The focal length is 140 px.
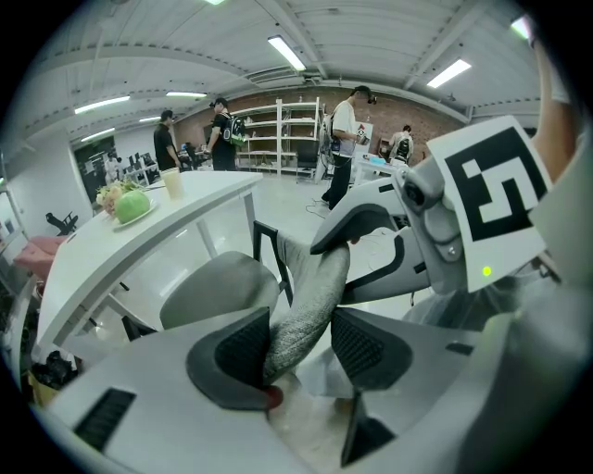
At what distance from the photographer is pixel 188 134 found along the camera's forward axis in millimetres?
3818

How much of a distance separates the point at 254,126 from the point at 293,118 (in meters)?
1.23

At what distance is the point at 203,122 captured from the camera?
3.44m

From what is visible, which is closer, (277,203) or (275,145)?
(277,203)

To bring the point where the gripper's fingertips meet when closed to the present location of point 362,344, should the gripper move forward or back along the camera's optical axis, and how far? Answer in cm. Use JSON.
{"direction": "back", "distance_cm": 5.4}

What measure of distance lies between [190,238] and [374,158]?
2350 millimetres

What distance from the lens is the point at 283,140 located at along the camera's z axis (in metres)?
3.35

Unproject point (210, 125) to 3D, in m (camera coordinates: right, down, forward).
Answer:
(-2.796, -3.675, 3.375)

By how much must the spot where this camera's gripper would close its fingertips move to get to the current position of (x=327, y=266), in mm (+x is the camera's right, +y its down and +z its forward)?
(21, -27, 16)

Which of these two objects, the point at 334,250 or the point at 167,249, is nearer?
the point at 334,250

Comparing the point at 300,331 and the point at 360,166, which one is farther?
the point at 360,166

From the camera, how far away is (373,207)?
0.12 meters

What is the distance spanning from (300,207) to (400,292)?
2020 mm

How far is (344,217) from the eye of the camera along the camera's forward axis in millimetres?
136

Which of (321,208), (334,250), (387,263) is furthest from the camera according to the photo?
(321,208)

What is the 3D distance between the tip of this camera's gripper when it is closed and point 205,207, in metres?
0.40

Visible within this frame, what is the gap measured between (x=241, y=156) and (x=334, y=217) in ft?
15.98

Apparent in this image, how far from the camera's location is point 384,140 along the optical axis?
268.6cm

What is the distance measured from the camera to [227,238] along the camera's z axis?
1.41m

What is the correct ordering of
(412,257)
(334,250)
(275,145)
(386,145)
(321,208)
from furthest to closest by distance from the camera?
(275,145) > (386,145) > (321,208) > (334,250) > (412,257)

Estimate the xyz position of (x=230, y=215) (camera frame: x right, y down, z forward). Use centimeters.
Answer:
(-92.0, -31.3, 181.4)

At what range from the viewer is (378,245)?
1.40m

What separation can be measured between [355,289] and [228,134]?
7.671 feet

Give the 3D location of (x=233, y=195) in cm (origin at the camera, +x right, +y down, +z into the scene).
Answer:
(-22.4, -14.9, 45.7)

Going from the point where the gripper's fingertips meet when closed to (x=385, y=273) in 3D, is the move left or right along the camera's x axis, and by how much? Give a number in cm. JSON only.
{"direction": "right", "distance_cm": 6.6}

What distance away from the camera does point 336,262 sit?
0.13m

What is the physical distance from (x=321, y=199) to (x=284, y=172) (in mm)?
2181
